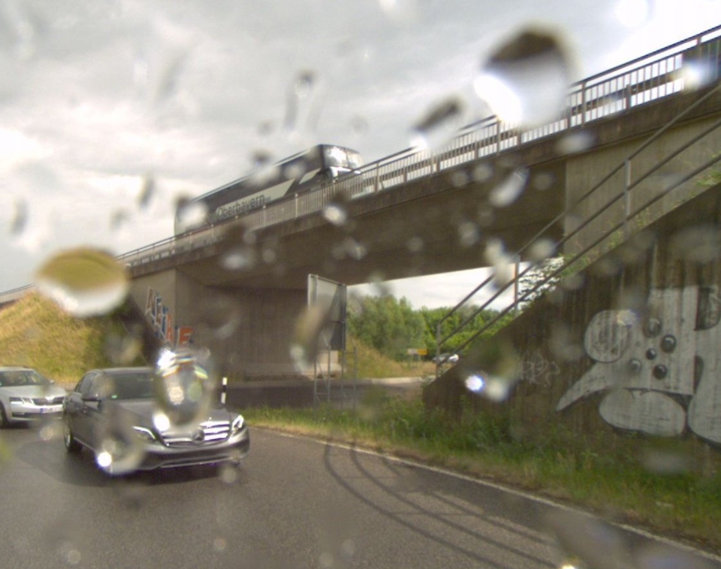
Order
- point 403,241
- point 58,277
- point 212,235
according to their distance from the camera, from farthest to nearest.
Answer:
point 58,277 → point 212,235 → point 403,241

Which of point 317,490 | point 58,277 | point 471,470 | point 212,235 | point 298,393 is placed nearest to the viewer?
point 317,490

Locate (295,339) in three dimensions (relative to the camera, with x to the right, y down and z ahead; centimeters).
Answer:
(-418, 329, 3533)

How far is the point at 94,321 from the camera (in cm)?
3063

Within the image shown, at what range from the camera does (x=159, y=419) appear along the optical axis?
7191 mm

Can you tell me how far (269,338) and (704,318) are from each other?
2802cm

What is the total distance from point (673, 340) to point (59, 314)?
102 ft

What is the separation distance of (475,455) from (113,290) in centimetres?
2620

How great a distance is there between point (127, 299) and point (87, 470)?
80.5 feet

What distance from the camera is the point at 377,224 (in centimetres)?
2037

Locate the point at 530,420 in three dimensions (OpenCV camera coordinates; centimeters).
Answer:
(254, 217, 982)

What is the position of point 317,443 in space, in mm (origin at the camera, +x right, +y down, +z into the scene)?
(-869, 2936, 10777)

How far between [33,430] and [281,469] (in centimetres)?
799

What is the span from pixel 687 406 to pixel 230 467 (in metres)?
5.53

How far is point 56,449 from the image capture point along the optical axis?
10021 mm

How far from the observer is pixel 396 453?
9.41 metres

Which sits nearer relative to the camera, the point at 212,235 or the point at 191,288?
the point at 212,235

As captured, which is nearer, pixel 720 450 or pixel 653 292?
pixel 720 450

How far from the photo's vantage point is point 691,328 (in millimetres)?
7877

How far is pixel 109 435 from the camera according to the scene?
6.85 metres

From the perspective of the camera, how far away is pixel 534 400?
32.1 ft

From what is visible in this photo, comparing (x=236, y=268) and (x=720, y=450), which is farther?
(x=236, y=268)

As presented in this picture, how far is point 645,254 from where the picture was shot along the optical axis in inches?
337
